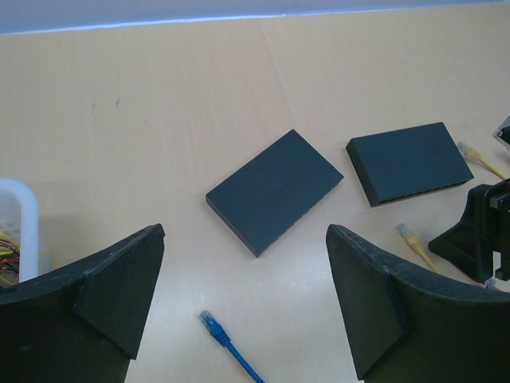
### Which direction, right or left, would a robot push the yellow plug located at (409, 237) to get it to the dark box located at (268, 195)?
left

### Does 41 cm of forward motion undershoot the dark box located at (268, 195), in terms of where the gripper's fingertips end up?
no

